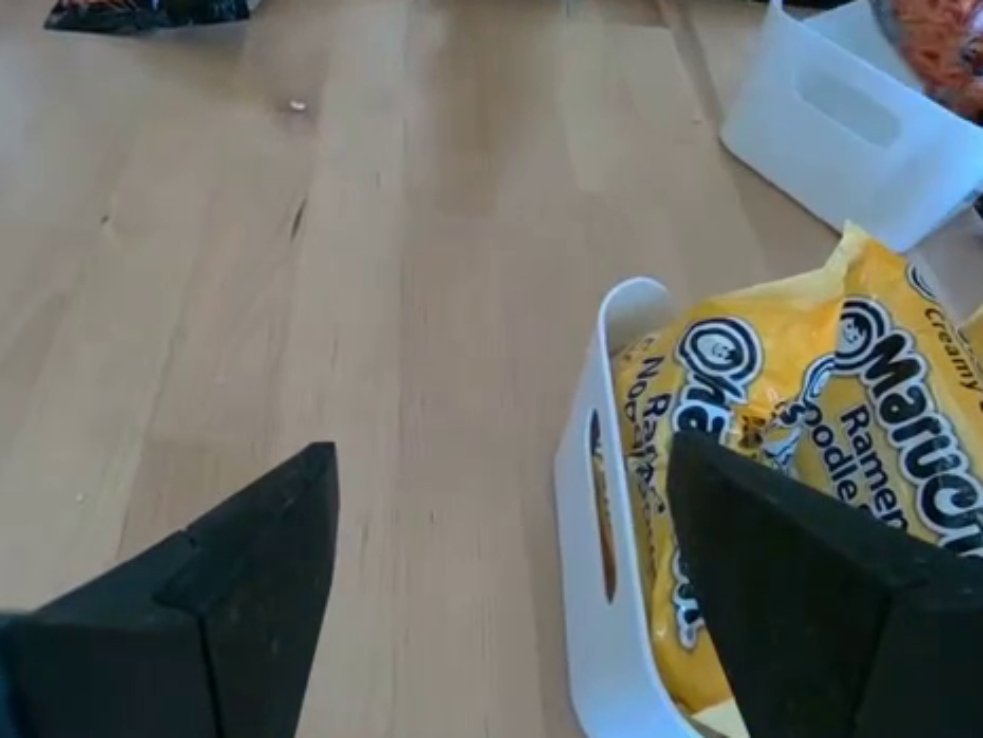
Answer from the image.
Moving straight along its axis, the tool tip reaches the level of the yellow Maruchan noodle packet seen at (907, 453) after 0.062 metres.
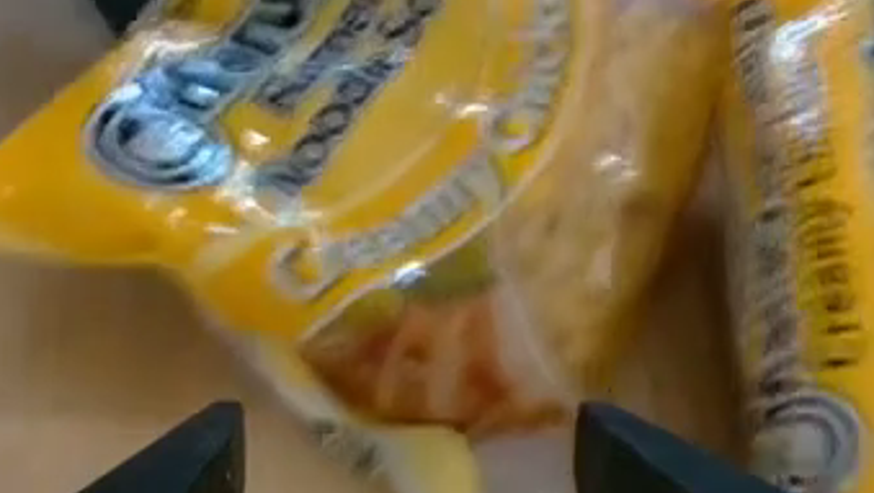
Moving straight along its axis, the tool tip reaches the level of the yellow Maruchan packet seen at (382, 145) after 0.044 metres.
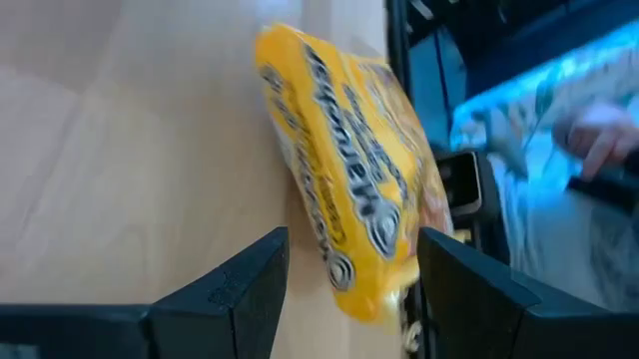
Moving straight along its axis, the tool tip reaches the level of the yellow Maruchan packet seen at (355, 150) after 0.038 metres.
